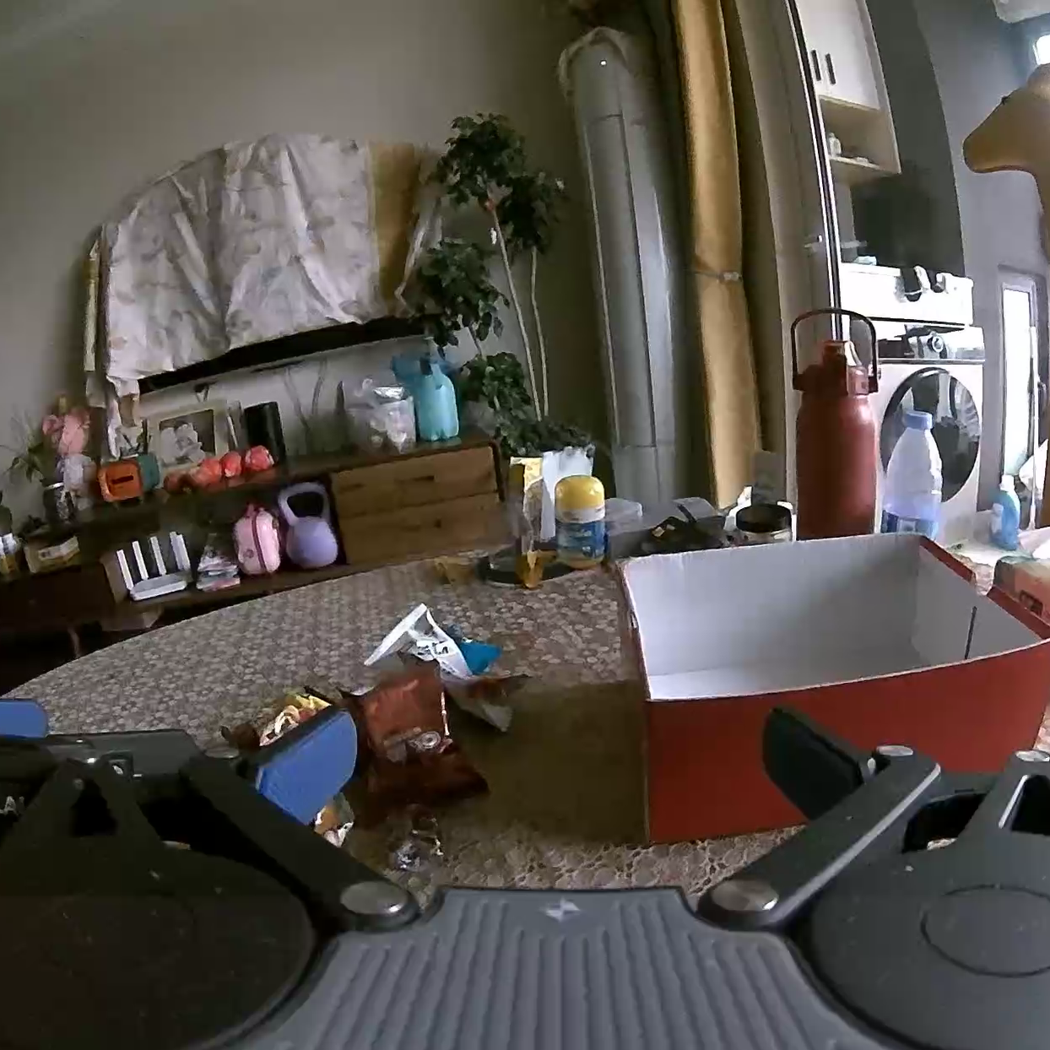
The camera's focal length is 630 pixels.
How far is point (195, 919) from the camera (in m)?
0.046
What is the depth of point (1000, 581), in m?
0.503
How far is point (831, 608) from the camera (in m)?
0.517
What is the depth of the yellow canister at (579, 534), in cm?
77.4
